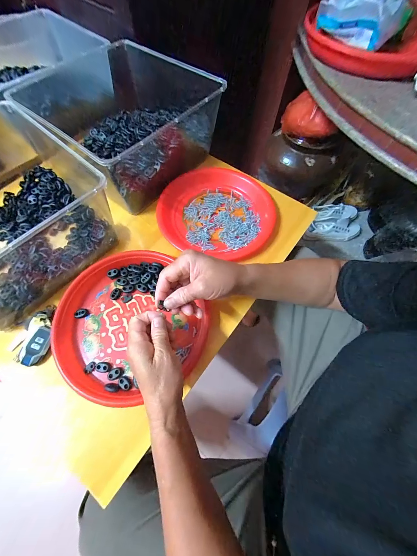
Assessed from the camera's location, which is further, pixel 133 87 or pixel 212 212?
pixel 133 87

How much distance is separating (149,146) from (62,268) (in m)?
0.272

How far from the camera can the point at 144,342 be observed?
0.806ft

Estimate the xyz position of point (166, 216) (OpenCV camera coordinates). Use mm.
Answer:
(-87, -127, 438)

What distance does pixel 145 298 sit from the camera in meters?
0.376

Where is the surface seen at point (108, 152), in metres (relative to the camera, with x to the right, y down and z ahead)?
(-0.202, -0.253, 0.428)

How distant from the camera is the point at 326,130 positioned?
76.1 centimetres

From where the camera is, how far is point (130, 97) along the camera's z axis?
613mm

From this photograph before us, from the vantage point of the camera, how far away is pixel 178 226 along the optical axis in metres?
0.443

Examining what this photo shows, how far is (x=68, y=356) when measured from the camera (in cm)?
32.0

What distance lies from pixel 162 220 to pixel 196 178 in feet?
0.454

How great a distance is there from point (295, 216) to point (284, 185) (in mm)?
632

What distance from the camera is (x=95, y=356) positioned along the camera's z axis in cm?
33.1

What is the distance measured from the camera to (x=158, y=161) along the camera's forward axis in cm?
41.3

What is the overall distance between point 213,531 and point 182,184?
0.524 meters

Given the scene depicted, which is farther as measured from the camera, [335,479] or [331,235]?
[331,235]

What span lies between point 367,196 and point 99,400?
123.3 centimetres

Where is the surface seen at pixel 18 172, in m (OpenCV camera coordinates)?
(-0.469, -0.259, 0.514)

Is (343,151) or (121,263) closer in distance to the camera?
(121,263)

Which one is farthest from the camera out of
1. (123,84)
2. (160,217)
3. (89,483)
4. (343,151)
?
(343,151)

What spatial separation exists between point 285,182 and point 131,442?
1056 mm

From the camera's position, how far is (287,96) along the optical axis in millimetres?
832

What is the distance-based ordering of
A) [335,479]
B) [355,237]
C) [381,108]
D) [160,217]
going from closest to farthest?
[335,479]
[160,217]
[381,108]
[355,237]
